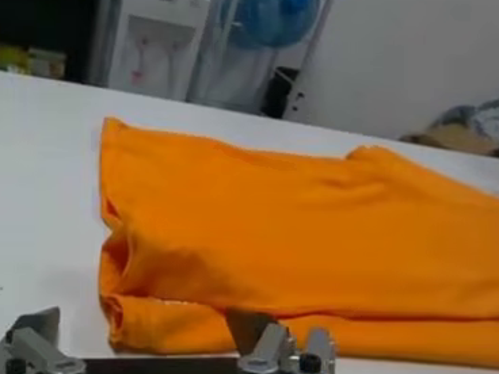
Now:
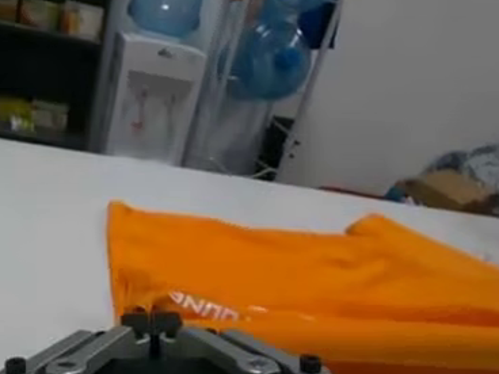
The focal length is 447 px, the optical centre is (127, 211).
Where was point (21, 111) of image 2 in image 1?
[17, 59]
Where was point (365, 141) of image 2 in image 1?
[371, 94]
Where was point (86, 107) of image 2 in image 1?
[84, 56]
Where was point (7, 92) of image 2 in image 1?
[2, 40]
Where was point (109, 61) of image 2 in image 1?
[108, 6]
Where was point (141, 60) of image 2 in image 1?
[142, 4]
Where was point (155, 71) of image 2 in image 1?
[156, 15]
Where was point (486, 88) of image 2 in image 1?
out of view
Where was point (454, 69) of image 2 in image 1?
[468, 18]
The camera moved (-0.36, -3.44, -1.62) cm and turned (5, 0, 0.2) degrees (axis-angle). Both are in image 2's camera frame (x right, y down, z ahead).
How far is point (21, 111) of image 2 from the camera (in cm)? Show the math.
Same point in image 1: (17, 59)
Lens distortion: small
Without the rotation = (17, 59) rotated by (-5, 0, -0.2) degrees = (19, 102)
Shift in y = 102 - 111 = -9 px, too small to triangulate
Depth ≈ 180.6 cm
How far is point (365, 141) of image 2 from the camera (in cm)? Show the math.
Same point in image 1: (371, 94)
Lens distortion: small
Without the rotation = (371, 94) rotated by (-5, 0, -0.2) degrees = (366, 134)
Shift in y = 134 - 141 = -7 px, too small to triangulate
Depth ≈ 217.5 cm
